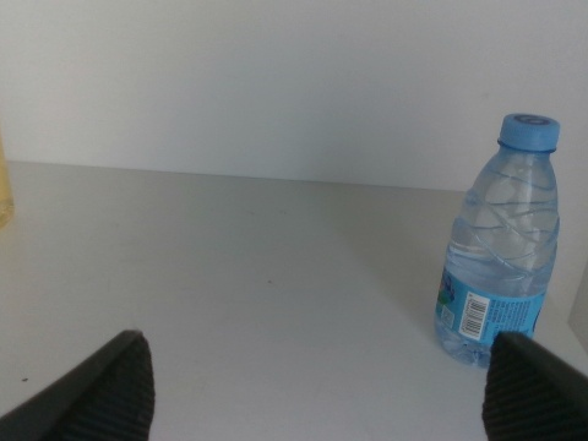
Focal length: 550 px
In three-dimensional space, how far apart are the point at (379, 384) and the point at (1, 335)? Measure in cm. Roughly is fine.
My estimate is 25 cm.

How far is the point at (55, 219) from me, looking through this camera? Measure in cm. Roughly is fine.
52 cm, roughly.

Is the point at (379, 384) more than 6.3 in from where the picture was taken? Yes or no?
Yes

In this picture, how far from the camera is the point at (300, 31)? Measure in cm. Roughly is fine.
The depth is 56 cm.

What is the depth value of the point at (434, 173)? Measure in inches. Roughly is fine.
Somewhere near 25 in.

